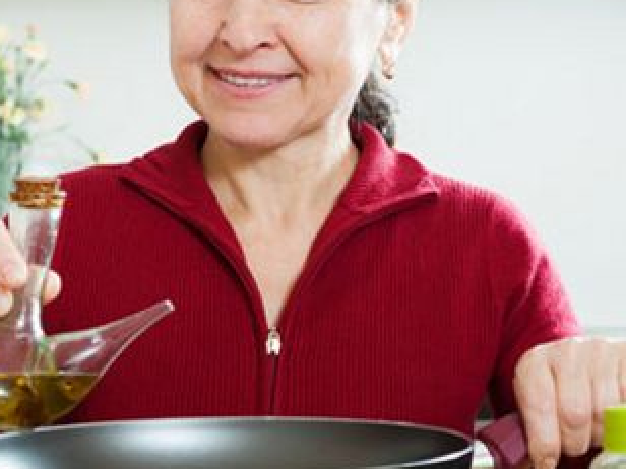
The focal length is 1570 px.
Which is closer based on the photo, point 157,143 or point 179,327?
point 179,327

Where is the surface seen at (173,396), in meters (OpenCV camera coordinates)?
(-0.12, 0.15, 1.40)

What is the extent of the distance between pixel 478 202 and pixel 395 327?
158 mm

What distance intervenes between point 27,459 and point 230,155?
25.7 inches

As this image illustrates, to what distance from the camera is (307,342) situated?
1.39 meters

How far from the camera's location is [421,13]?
298cm

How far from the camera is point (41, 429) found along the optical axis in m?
0.88

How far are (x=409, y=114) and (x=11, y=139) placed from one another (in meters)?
0.76

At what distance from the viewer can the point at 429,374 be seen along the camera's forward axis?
1417 mm

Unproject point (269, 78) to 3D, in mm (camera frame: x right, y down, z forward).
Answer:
(-38, -135, 1357)

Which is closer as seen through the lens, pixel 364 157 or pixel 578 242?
pixel 364 157

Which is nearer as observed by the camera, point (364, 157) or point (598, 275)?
point (364, 157)

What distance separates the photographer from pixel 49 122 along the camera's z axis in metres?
3.00

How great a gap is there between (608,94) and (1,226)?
218 cm

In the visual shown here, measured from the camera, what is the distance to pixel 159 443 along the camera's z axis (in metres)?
0.91

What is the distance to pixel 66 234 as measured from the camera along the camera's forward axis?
4.82 ft

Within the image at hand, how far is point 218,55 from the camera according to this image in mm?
1344

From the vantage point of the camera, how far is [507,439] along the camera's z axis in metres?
0.90

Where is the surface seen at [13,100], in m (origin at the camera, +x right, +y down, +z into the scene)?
(-0.57, -0.25, 2.94)

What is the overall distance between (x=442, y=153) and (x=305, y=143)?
1543 millimetres

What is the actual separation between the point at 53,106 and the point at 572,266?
40.4 inches
